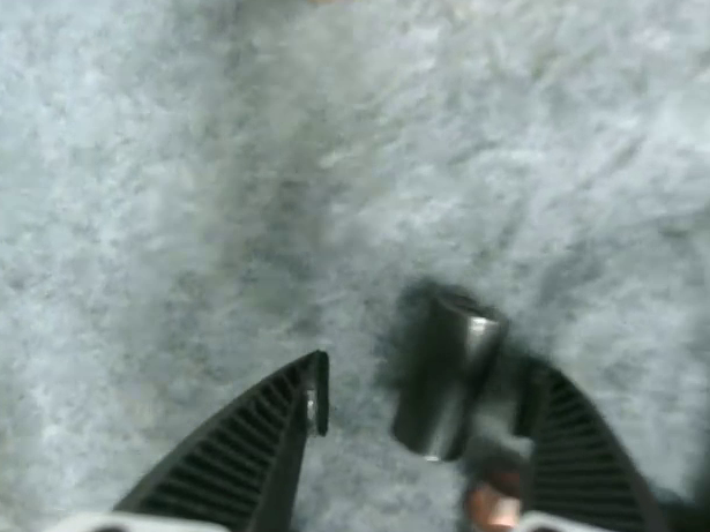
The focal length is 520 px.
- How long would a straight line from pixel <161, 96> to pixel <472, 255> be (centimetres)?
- roughly 9.0 cm
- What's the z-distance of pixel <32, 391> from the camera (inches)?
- roughly 6.4 in
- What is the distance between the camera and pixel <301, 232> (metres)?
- roughly 0.125 m
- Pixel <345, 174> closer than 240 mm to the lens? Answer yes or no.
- yes
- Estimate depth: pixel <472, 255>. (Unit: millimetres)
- roughly 111 mm
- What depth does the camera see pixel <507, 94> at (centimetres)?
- roughly 10.6 cm
